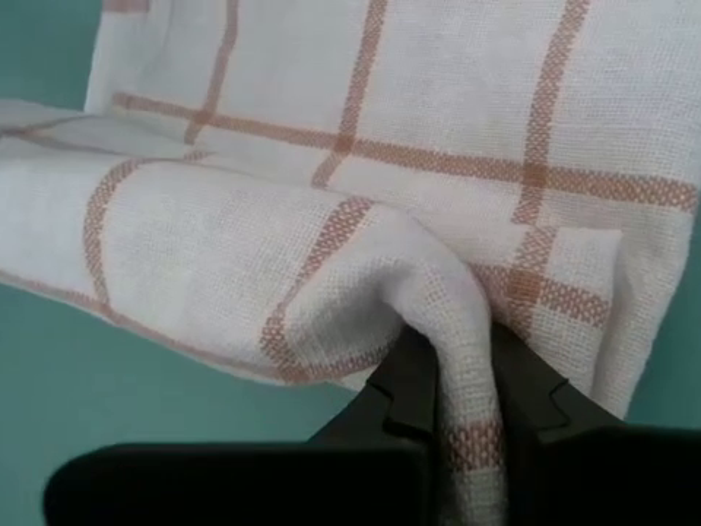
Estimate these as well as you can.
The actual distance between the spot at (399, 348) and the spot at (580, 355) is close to 42 mm.
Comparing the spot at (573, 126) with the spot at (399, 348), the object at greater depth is the spot at (573, 126).
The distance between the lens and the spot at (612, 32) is 113 mm.
